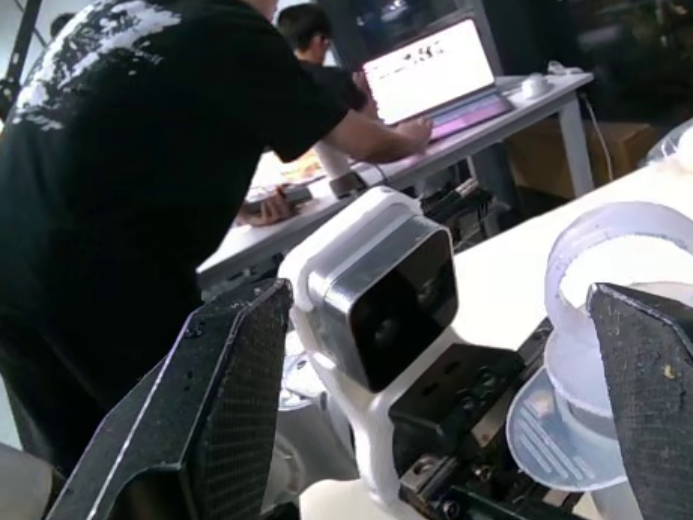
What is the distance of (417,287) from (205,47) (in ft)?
2.733

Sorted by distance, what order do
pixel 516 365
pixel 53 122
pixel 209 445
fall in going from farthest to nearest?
pixel 53 122 > pixel 516 365 > pixel 209 445

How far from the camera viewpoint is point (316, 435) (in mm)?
244

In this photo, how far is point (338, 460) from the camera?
258mm

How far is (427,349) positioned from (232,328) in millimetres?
110

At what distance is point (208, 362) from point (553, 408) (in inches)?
3.99

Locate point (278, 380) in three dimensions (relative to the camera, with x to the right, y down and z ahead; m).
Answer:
(-0.010, 0.019, 0.093)

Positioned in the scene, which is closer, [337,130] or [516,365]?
[516,365]

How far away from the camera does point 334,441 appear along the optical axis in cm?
24.4

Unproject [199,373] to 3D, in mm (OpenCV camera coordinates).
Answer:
(-17, 13, 71)

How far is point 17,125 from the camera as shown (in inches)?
35.90

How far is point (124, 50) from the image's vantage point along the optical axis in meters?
0.884

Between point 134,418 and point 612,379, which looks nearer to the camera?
point 134,418

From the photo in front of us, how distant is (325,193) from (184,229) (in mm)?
554

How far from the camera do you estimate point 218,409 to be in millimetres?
68

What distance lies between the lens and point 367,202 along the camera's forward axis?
172 millimetres

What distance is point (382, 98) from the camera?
64.05 inches

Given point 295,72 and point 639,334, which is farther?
point 295,72

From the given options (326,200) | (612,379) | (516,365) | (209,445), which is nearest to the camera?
(209,445)

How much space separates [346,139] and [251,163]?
19.9 cm

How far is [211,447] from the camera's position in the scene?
0.214 feet

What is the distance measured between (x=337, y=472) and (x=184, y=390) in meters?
0.217

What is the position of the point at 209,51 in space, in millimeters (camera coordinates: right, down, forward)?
(-201, -309, 900)
